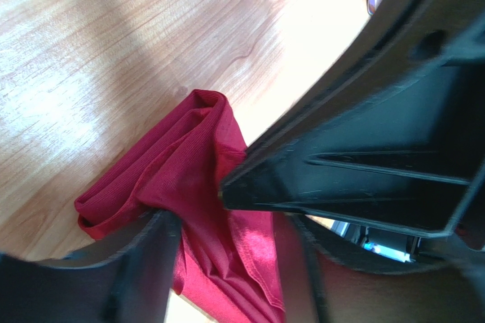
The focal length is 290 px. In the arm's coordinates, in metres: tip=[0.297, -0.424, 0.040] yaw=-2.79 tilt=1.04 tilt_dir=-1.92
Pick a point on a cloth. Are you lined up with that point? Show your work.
Cloth: pixel (233, 232)
Going straight down, the gripper lands at: (226, 201)
Error right in the image ≈ -0.012 m, ignoring height (the point only appears right of the landing spot because of the viewpoint)
Error up in the image ≈ -0.009 m
Image right, in the arm's axes = (cos(yaw), sin(yaw)) = (cos(-2.79), sin(-2.79)) = (-0.939, -0.344)
Image up, in the arm's axes = (-sin(yaw), cos(yaw)) = (0.344, -0.939)
Move = error right × image right + error up × image up = -0.012 × (-0.939, -0.344) + (-0.009) × (0.344, -0.939) = (0.008, 0.013) m
New position = tip + move = (0.297, -0.424) + (0.008, 0.013) = (0.305, -0.411) m
Distance to move = √(0.008² + 0.013²) = 0.015 m
Lined up (within 0.02 m)? 0.015 < 0.02, so yes
